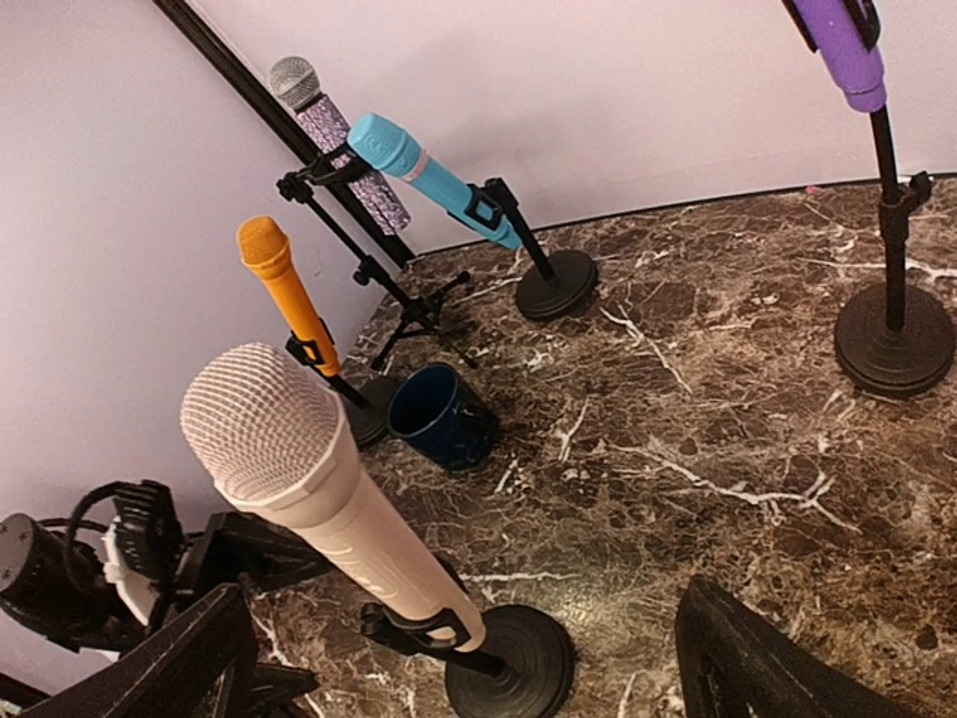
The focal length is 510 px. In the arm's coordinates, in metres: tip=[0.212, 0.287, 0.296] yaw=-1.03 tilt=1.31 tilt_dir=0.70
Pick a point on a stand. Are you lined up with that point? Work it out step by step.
Stand: at (891, 329)
Where the gripper would land if lowered vertically: (702, 709)
Gap right in the picture ~ 0.237 m
Gap up in the picture ~ 0.211 m
Picture right, in the arm's axes = (cos(yaw), sin(yaw)) = (cos(-1.03), sin(-1.03)) = (0.515, -0.857)
Picture up, in the arm's axes = (-sin(yaw), cos(yaw)) = (0.857, 0.515)
Move = gap right * picture right + gap up * picture up = 0.237 * (0.515, -0.857) + 0.211 * (0.857, 0.515) = (0.303, -0.094) m
New position = tip + move = (0.212, 0.287) + (0.303, -0.094) = (0.515, 0.193) m
Length of the move = sqrt(0.303**2 + (-0.094)**2) = 0.317 m
Lined up (within 0.02 m)? 0.317 >= 0.02, so no
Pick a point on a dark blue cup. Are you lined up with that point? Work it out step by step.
Dark blue cup: at (440, 419)
Where the gripper would land if lowered vertically: (702, 709)
Gap right in the picture ~ -0.161 m
Gap up in the picture ~ 0.278 m
Picture right, in the arm's axes = (cos(yaw), sin(yaw)) = (cos(-1.03), sin(-1.03)) = (0.515, -0.857)
Picture up, in the arm's axes = (-sin(yaw), cos(yaw)) = (0.857, 0.515)
Move = gap right * picture right + gap up * picture up = -0.161 * (0.515, -0.857) + 0.278 * (0.857, 0.515) = (0.155, 0.281) m
New position = tip + move = (0.212, 0.287) + (0.155, 0.281) = (0.367, 0.568) m
Length of the move = sqrt(0.155**2 + 0.281**2) = 0.321 m
Lined up (within 0.02 m)? 0.321 >= 0.02, so no
